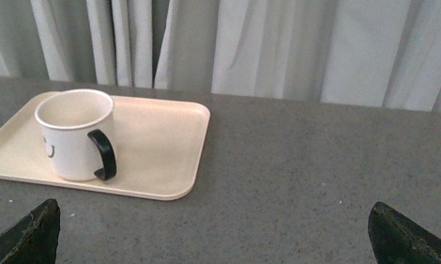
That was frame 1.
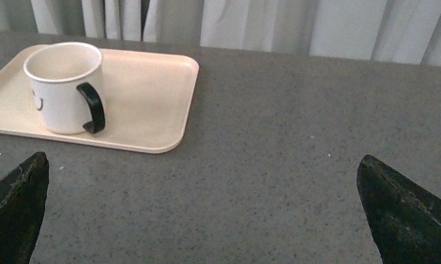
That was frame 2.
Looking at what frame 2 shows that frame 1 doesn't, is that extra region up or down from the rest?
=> down
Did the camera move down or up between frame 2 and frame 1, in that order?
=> up
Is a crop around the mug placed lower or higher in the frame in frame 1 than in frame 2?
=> lower
